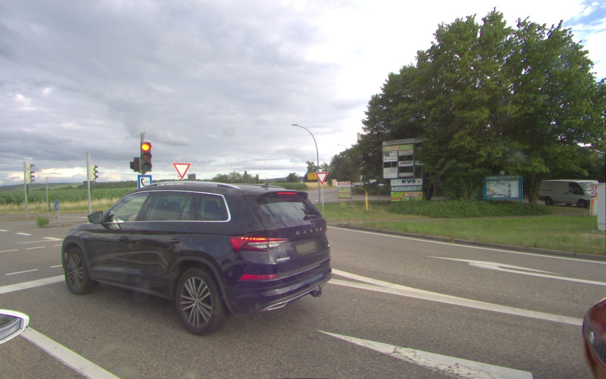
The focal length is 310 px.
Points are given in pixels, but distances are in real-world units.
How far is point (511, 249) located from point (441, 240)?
201 cm

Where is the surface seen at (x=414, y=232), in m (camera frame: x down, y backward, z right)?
(1.33, -11.44, 4.11)

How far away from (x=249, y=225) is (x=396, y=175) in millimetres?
24156

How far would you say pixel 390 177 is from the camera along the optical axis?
85.2 ft

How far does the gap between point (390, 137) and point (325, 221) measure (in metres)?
22.7

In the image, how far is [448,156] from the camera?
73.1ft

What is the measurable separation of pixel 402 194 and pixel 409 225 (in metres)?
13.1

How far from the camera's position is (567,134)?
61.1 feet

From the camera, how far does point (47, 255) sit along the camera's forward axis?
7.97 m

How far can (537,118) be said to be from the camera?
60.5 ft

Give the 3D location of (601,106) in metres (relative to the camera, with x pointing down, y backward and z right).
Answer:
(-4.82, -17.59, 16.94)

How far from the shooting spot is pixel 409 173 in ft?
82.7

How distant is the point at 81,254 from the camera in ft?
15.4

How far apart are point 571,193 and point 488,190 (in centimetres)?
879

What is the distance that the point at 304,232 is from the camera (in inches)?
138

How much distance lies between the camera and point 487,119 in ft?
59.9

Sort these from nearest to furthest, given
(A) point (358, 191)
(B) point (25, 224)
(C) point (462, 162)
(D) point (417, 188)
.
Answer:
(B) point (25, 224) → (C) point (462, 162) → (D) point (417, 188) → (A) point (358, 191)

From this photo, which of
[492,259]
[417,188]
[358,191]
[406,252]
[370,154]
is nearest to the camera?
[492,259]

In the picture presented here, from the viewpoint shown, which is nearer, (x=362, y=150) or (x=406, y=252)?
(x=406, y=252)

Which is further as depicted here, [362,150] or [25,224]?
[362,150]

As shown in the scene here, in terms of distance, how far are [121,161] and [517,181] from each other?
2456cm

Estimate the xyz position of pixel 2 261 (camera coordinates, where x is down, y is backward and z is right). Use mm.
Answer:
(1484, -7176, -6961)

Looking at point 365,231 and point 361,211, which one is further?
point 361,211
